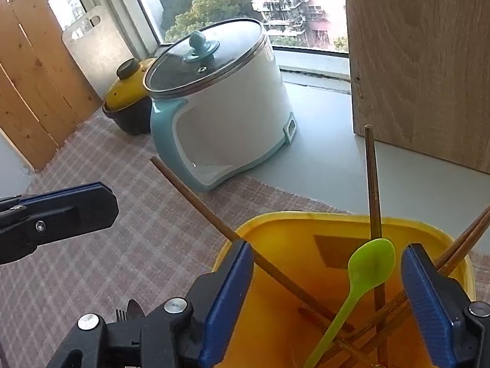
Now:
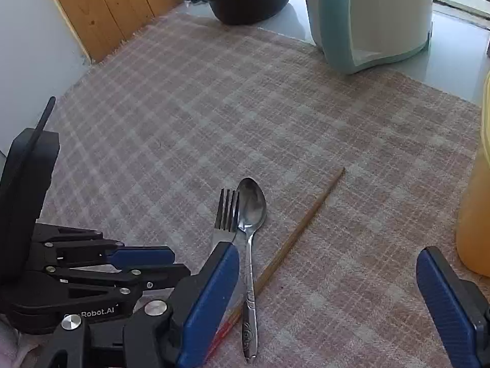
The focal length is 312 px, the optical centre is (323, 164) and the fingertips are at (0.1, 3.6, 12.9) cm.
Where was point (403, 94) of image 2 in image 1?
[255, 205]
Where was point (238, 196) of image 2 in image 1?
[128, 314]
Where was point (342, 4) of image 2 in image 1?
[169, 139]
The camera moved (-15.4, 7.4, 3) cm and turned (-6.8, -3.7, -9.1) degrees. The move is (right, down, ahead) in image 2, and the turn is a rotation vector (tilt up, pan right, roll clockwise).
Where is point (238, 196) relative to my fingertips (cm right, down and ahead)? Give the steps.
Same point in image 1: (128, 314)
Lens distortion: too large to triangulate
Estimated depth ≈ 28.4 cm
Right of the camera ≈ -8.0 cm
Down from the camera ≈ 3.1 cm
Offset = (right, down, depth) - fingertips = (-8.0, 3.1, 28.4) - (0.1, 3.6, 12.9) = (-8.1, -0.5, 15.5) cm
If I closed now, would that point be between the fingertips? no
